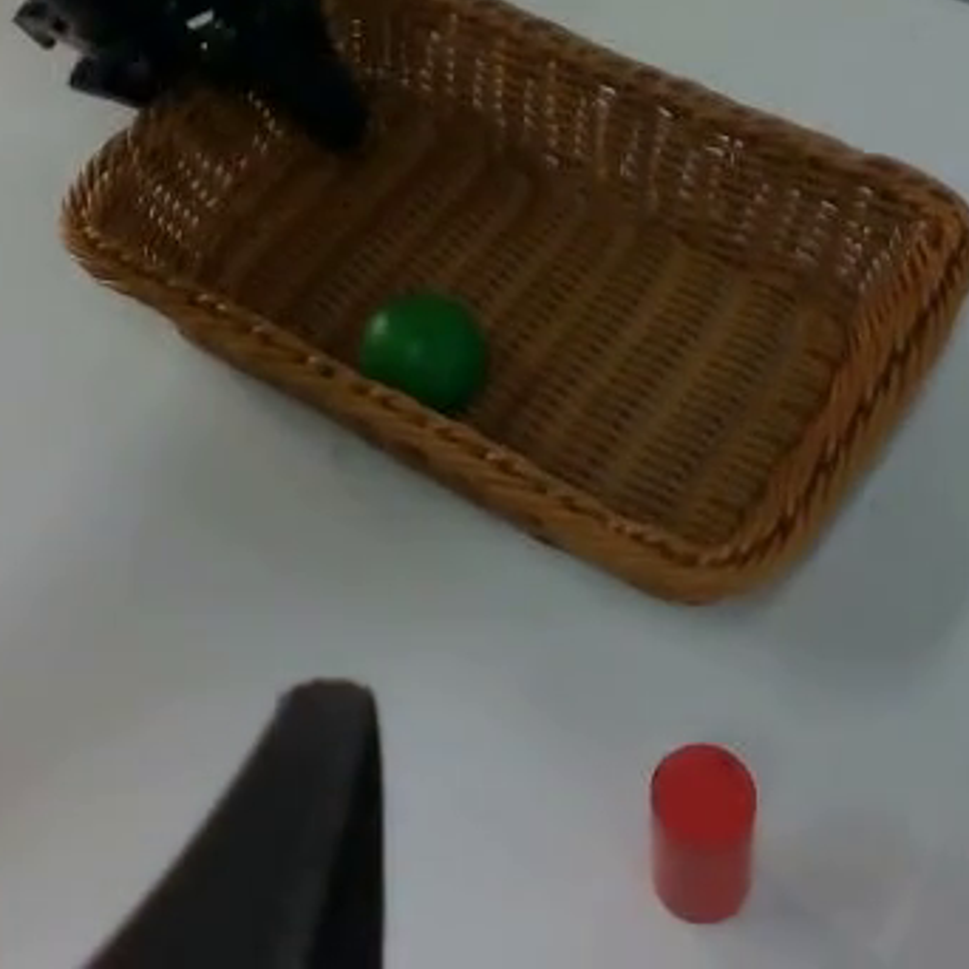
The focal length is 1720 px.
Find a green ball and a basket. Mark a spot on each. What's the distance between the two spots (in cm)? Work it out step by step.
Green ball: at (420, 344), depth ≈ 59.5 cm
Basket: at (712, 290), depth ≈ 65.4 cm
Gap in the image plane ≈ 11.1 cm
Depth gap = 65.4 - 59.5 = 5.9 cm
Straight-line distance = sqrt(gap in the image plane^2 + depth gap^2) = sqrt(11.1^2 + 5.9^2) = 12.6 cm
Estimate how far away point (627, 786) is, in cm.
53.6
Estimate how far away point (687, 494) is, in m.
0.59
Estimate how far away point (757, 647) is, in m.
0.56
